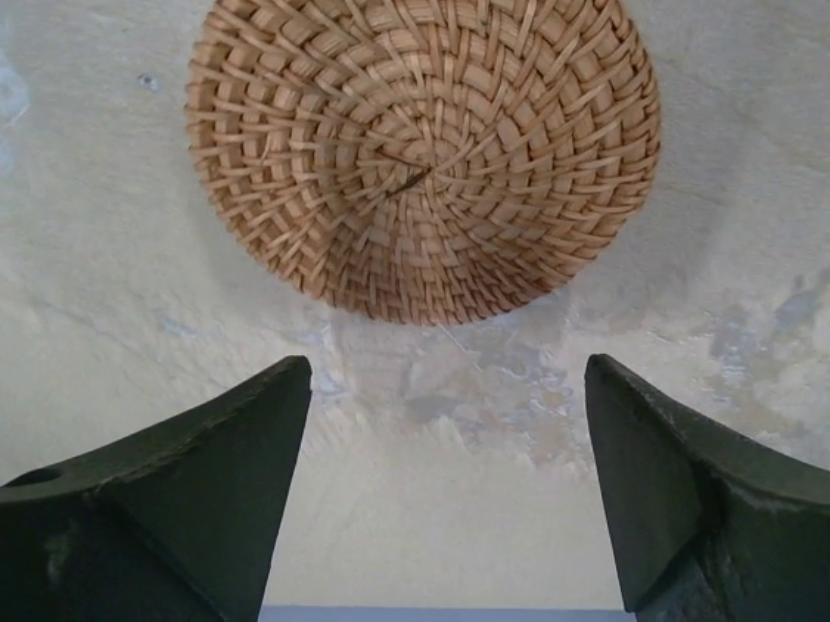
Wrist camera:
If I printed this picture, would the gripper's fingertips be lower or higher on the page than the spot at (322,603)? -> higher
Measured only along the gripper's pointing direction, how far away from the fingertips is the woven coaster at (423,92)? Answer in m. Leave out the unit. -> 0.021
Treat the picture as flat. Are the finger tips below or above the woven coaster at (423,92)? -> below
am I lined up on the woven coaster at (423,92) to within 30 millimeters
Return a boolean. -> false
